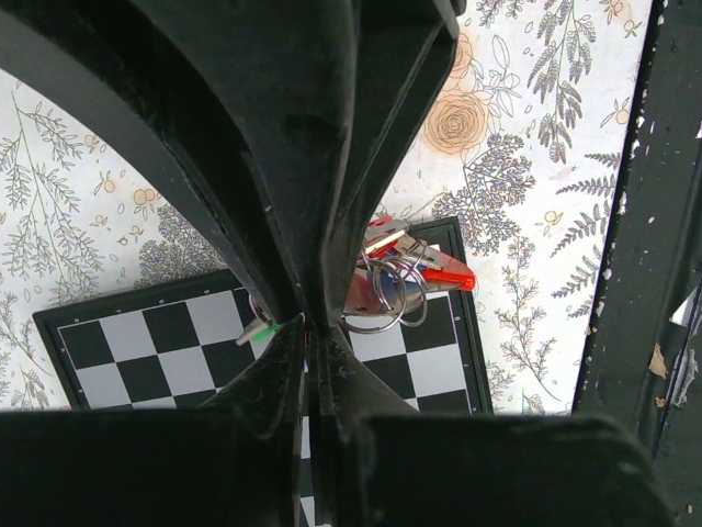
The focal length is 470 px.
Checking: how far is the point at x=65, y=347 from my camera right now? Give it in cm. Leave out the unit.
34.3
Range to the point at x=338, y=240? Give it in cm. Leave out the unit.
10.0
Say the depth of the point at x=128, y=360. Give it in cm. Leave out the unit.
34.3
